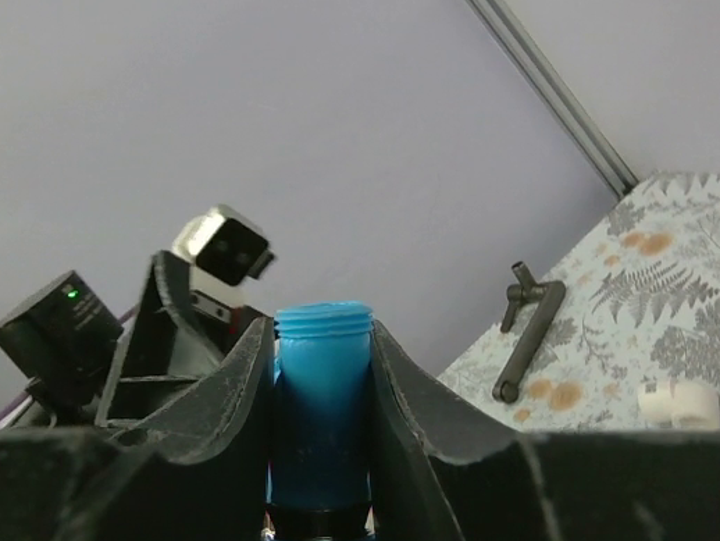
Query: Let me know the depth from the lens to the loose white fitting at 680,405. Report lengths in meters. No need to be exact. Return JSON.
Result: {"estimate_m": 0.48}
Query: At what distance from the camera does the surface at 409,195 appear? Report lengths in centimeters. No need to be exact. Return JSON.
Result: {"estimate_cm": 82}
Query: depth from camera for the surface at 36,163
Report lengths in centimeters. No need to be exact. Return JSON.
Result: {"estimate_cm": 69}
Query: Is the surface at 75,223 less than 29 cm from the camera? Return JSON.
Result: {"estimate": false}
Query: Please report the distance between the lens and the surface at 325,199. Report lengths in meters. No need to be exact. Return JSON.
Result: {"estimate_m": 0.80}
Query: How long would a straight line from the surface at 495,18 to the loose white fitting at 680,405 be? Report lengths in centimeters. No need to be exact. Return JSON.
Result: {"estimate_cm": 57}
